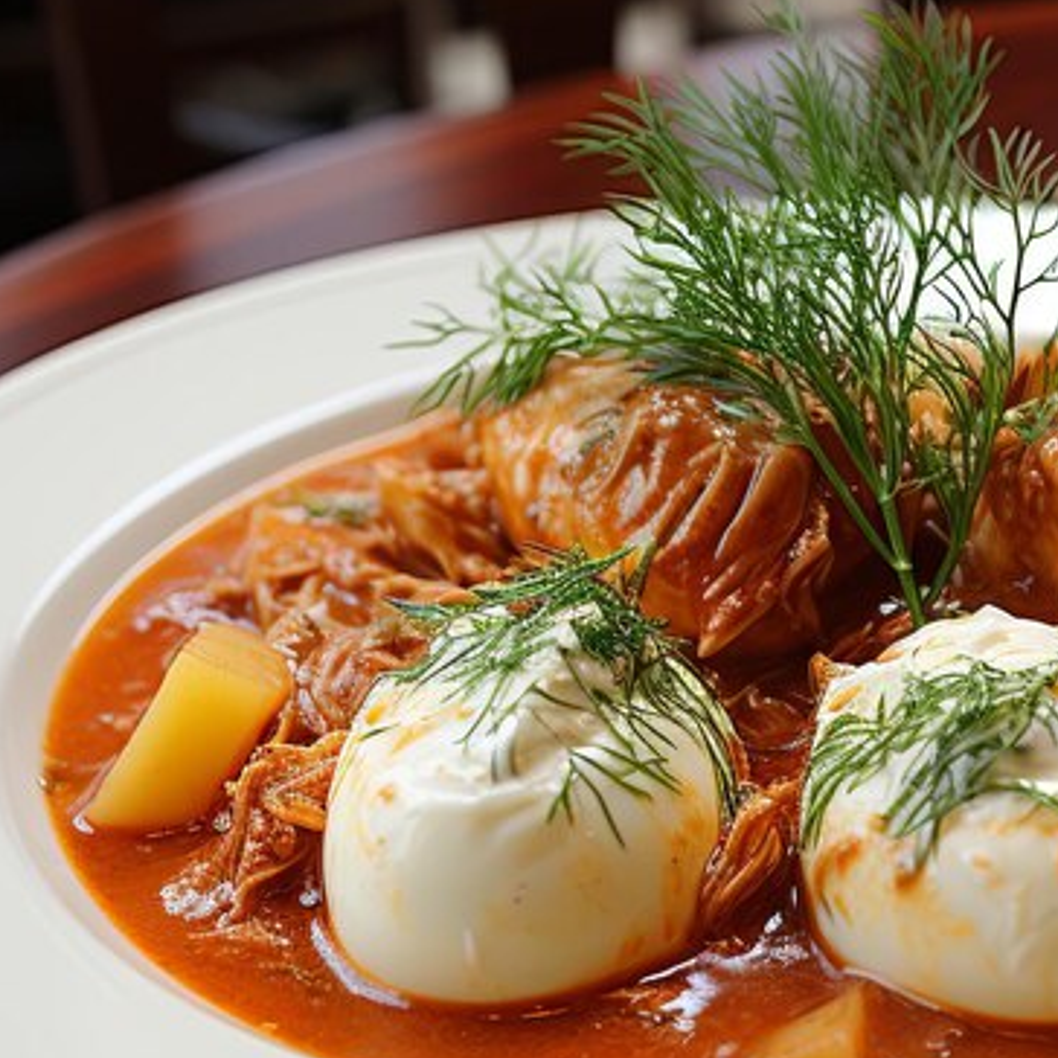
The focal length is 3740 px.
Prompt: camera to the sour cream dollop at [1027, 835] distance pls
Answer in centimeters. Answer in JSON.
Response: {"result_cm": 38.9}

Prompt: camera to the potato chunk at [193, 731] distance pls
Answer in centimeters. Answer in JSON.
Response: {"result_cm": 43.4}

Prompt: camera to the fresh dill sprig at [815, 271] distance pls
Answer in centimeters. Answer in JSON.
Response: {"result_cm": 46.1}

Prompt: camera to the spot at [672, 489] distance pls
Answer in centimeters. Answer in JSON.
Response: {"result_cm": 46.1}

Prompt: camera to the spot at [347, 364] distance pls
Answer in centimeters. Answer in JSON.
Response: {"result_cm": 54.0}

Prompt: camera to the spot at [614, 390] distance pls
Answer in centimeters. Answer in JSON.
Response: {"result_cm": 47.5}

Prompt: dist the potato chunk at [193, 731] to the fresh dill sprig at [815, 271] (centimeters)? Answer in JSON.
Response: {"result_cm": 9.5}

